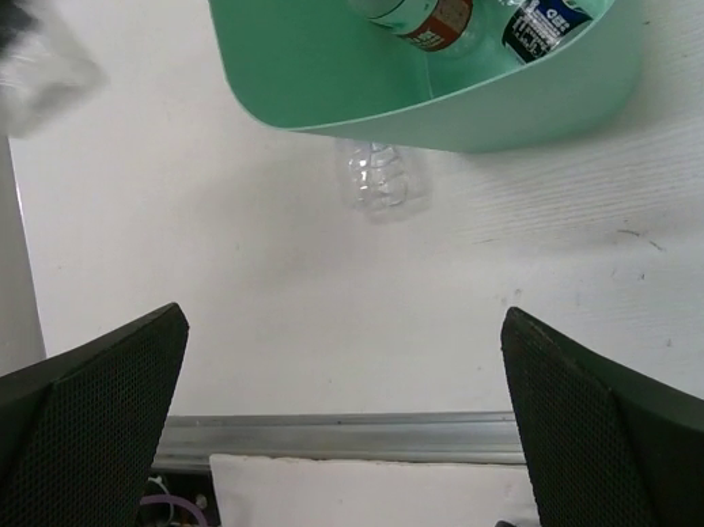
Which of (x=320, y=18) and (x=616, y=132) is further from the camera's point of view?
(x=616, y=132)

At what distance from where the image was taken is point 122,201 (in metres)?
0.737

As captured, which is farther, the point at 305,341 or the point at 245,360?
the point at 245,360

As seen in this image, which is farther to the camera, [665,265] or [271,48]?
[665,265]

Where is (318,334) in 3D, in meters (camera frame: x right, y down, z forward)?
(-0.036, 0.078, 0.585)

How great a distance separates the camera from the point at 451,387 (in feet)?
1.672

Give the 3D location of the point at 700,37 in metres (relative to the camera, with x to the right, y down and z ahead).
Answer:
(0.259, -0.168, 0.382)

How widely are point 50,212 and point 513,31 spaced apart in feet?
2.420

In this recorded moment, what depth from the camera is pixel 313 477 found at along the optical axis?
23.62 inches

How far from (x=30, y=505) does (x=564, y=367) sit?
0.094m

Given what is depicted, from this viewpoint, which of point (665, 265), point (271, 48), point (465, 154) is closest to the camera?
point (271, 48)

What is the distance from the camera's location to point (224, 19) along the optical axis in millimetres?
287

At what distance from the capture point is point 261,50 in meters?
0.303

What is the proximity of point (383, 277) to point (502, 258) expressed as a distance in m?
0.122

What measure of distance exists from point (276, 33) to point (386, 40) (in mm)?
138

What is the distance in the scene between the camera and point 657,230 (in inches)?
16.03

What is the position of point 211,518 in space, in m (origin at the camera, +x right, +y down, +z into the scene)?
(-0.182, 0.330, 0.694)

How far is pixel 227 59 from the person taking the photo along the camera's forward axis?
0.283 metres

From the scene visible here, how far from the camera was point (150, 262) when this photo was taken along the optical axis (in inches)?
28.26

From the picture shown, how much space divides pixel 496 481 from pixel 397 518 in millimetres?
121

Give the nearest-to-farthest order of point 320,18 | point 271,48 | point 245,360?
point 271,48
point 320,18
point 245,360

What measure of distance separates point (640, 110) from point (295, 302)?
38.2cm

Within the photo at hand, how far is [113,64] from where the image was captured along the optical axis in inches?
28.45
